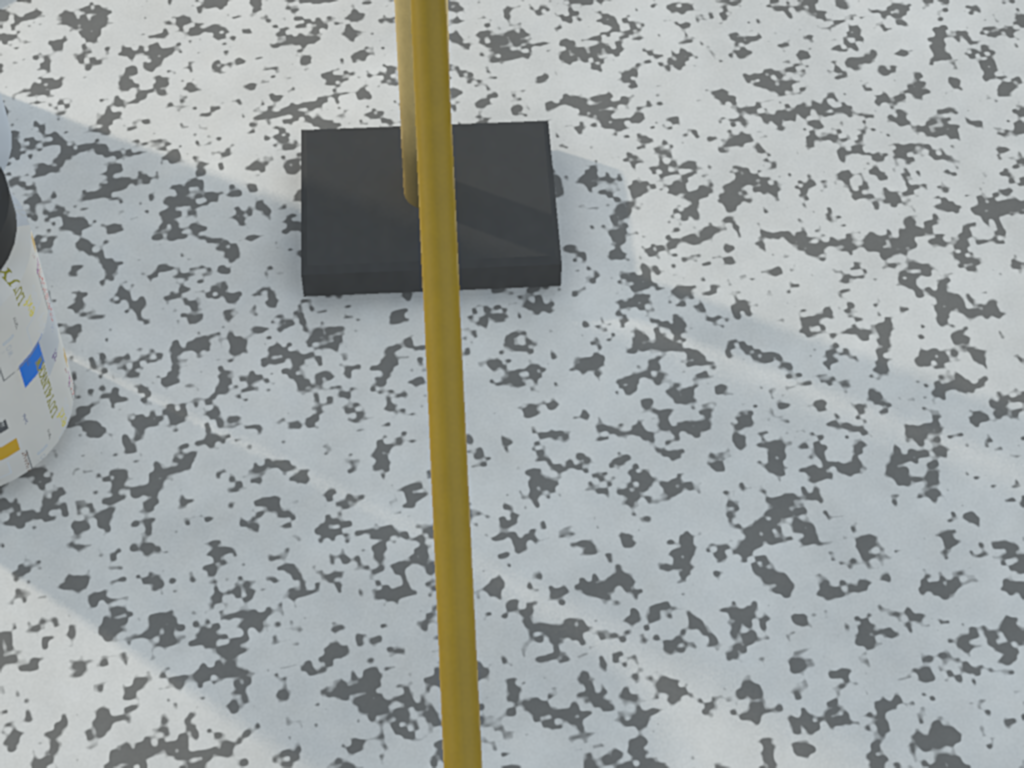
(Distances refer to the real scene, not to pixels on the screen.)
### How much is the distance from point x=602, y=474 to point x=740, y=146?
14.2 centimetres.

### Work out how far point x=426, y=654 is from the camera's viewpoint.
58.5 centimetres.

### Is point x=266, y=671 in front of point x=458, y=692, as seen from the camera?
No.

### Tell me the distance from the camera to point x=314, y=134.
68.1 centimetres.

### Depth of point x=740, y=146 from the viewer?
69.9 centimetres.

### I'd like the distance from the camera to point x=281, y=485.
61.8 centimetres.

